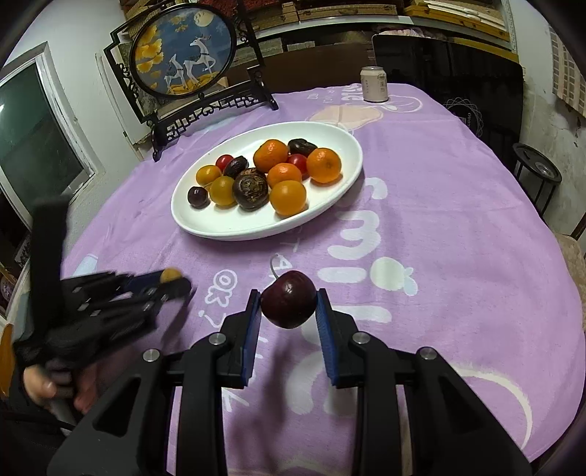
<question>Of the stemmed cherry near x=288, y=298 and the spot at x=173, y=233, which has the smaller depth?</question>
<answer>stemmed cherry near x=288, y=298</answer>
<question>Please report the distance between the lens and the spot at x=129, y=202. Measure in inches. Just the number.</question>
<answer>15.7</answer>
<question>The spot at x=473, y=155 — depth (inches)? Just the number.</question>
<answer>9.1</answer>
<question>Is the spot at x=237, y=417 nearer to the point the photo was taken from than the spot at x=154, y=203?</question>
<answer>Yes</answer>
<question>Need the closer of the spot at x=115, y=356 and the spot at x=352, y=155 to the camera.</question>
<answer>spot at x=115, y=356</answer>
